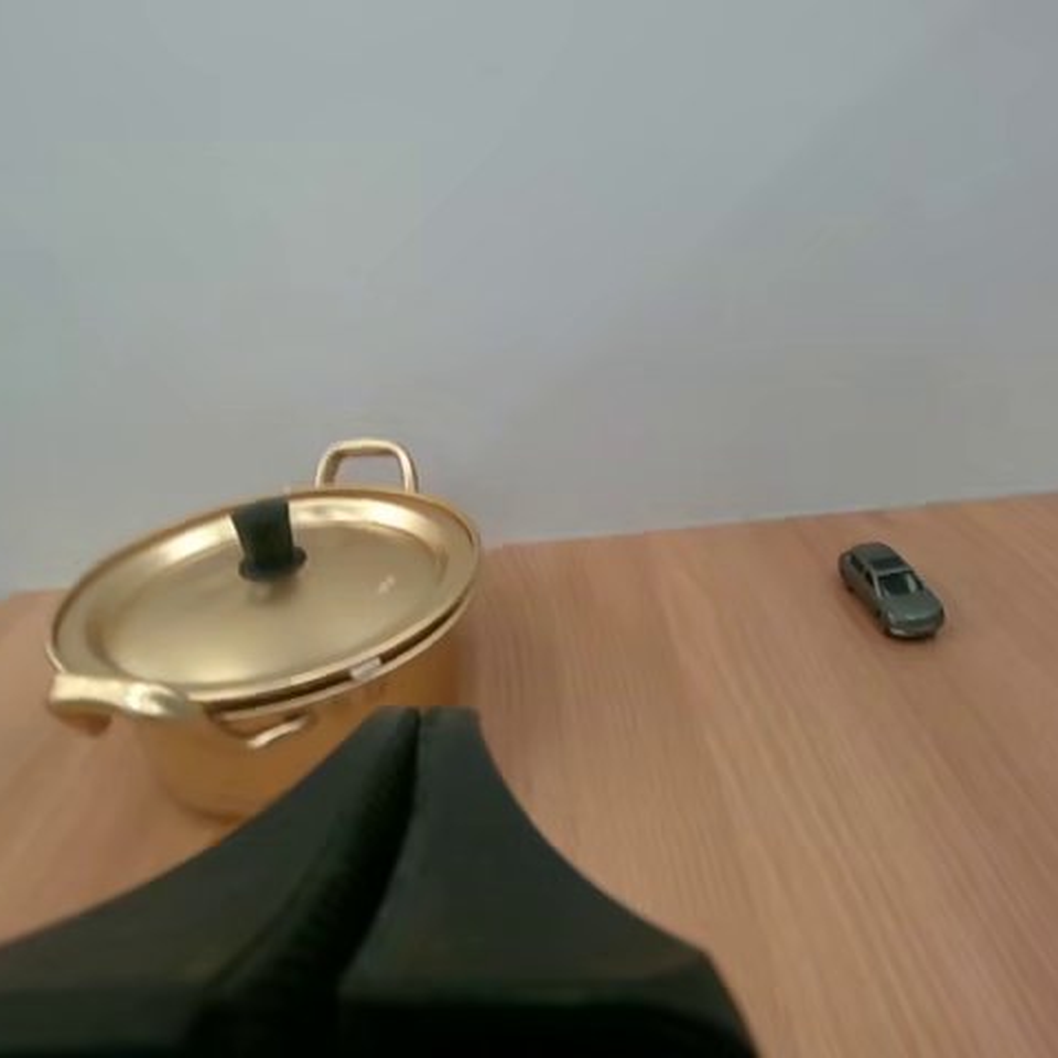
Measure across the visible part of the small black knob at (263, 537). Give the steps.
True size ~ 3.1 cm
Edge pixels: (252, 503), (277, 578)
Size in the image = sqrt((277 - 252)**2 + (578 - 503)**2) = 79 px
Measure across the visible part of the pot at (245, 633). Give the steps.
True size ~ 16.3 cm
Edge pixels: (94, 733), (470, 525)
Size in the image = sqrt((470 - 94)**2 + (733 - 525)**2) = 430 px
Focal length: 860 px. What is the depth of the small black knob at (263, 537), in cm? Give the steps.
Depth = focal length * true size / size in the image = 860 * 3.1 / 79 = 33.7 cm
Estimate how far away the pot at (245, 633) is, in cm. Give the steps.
Depth = focal length * true size / size in the image = 860 * 16.3 / 430 = 32.6 cm
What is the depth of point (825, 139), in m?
0.412
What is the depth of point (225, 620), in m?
0.319
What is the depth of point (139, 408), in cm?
47.1
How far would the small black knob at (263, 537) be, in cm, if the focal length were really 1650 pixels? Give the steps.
Depth = focal length * true size / size in the image = 1650 * 3.1 / 79 = 64.7 cm
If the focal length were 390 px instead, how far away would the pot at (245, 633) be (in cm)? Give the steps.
Depth = focal length * true size / size in the image = 390 * 16.3 / 430 = 14.8 cm
